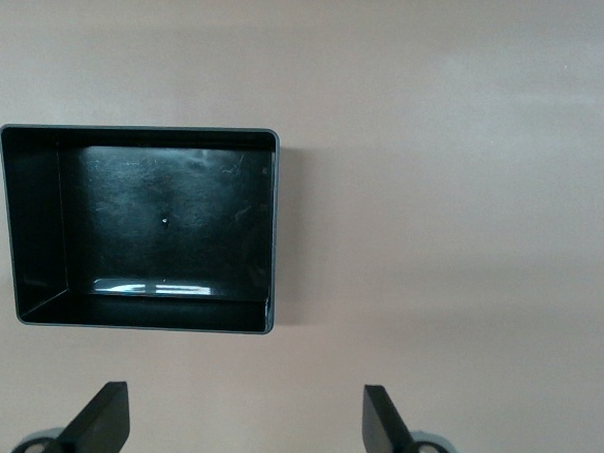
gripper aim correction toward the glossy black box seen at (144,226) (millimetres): left: 172, then up: 45
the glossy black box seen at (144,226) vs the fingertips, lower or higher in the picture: higher
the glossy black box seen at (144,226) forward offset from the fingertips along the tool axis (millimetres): 409
